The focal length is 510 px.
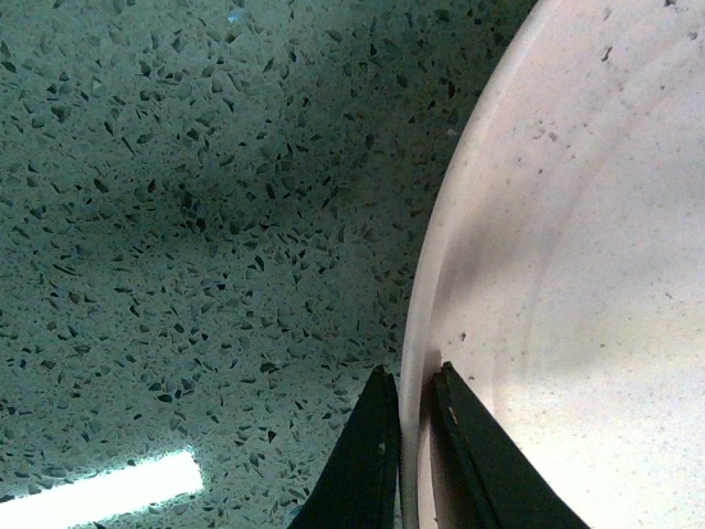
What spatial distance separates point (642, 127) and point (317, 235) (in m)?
0.071

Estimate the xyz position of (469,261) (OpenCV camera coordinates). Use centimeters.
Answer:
(2.3, 0.0, 9.8)

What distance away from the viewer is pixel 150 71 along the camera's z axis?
3.81 inches

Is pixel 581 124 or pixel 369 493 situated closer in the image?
pixel 369 493

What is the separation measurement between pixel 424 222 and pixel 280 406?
51 millimetres

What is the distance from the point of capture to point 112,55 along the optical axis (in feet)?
0.313

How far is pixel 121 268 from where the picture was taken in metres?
0.102

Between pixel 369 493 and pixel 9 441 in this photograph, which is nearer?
pixel 369 493

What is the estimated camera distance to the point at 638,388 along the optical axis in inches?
4.52

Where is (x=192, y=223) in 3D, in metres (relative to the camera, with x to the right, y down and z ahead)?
(-0.032, -0.008, 0.103)

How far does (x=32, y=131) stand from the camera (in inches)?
3.78

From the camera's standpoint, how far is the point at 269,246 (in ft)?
0.346

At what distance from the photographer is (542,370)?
4.36 inches

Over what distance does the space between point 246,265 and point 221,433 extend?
0.123ft

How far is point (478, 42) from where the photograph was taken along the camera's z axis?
0.104m

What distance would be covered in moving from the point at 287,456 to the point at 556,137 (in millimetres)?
88

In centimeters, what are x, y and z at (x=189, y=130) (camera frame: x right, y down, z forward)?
(-3.1, -2.6, 9.9)

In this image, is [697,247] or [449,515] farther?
[697,247]

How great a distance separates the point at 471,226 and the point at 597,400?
0.178 feet

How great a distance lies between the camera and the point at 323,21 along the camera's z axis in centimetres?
9.9

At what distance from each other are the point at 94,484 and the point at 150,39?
92 millimetres
